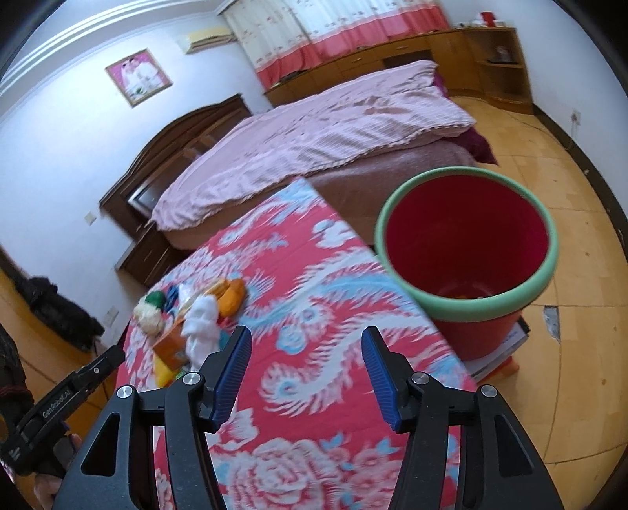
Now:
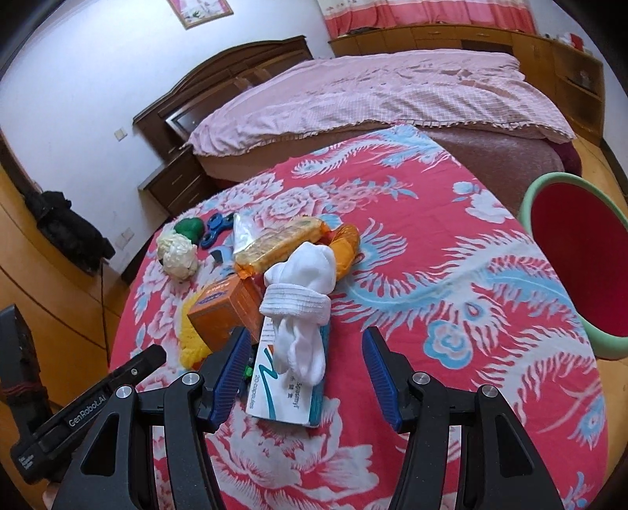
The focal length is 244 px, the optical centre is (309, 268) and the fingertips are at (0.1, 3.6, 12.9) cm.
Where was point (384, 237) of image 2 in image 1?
[262, 280]
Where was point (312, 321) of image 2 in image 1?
[204, 337]
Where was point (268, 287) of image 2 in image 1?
[184, 323]
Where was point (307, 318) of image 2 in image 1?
[200, 335]
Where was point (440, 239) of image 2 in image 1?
[295, 272]
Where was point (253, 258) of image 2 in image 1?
[184, 310]
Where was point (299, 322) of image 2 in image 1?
[197, 338]
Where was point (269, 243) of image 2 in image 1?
[193, 300]
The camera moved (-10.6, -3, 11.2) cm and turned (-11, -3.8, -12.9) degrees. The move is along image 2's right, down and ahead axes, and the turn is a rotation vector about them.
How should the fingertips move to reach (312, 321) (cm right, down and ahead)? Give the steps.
Same point in image 1: (204, 337)
Lens distortion: too large to triangulate
Depth by eye: about 13.9 cm
Right of the camera = (x - centre x) * depth / focal length = (312 - 309) * 13.9 / 244 = 0.2 cm
Down from the camera = (y - centre y) * depth / focal length = (321 - 268) * 13.9 / 244 = 3.0 cm
From the fingertips = (right, down, depth) - fingertips = (0.2, 3.0, 13.9) - (0.1, 3.6, 12.9) = (0.1, -0.6, 1.0) cm
Between the fingers? maybe
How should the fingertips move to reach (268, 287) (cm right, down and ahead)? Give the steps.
Same point in image 1: (184, 323)
Lens distortion: too large to triangulate
Depth by eye: about 14.9 cm
Right of the camera = (x - centre x) * depth / focal length = (268 - 309) * 14.9 / 244 = -2.5 cm
Down from the camera = (y - centre y) * depth / focal length = (287 - 268) * 14.9 / 244 = 1.2 cm
From the fingertips = (right, down, depth) - fingertips = (-2.5, 1.2, 14.9) - (0.1, 3.6, 12.9) = (-2.6, -2.4, 2.0) cm
Between the fingers? no
